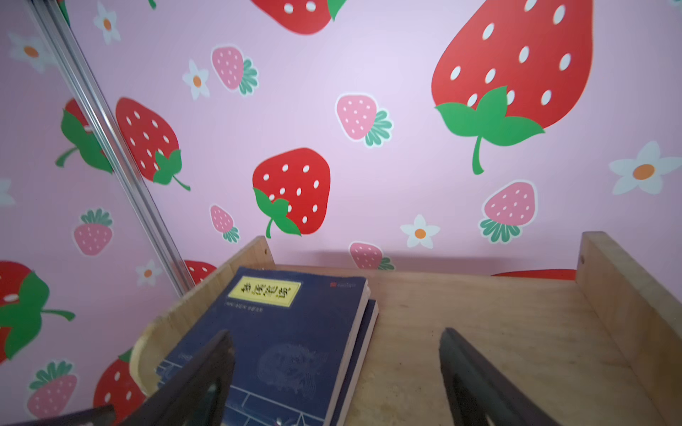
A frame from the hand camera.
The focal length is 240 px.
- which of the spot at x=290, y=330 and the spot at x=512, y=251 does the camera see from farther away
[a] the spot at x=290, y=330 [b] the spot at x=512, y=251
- [b] the spot at x=512, y=251
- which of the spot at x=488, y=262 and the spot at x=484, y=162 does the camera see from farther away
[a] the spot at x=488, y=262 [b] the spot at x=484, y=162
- [a] the spot at x=488, y=262
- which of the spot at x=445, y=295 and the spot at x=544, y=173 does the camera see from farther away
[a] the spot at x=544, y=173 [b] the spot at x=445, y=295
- [a] the spot at x=544, y=173
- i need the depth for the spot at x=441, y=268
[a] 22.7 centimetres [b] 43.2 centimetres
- [b] 43.2 centimetres
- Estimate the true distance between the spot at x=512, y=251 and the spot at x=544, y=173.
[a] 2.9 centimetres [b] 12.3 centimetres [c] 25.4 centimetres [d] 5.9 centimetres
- [b] 12.3 centimetres
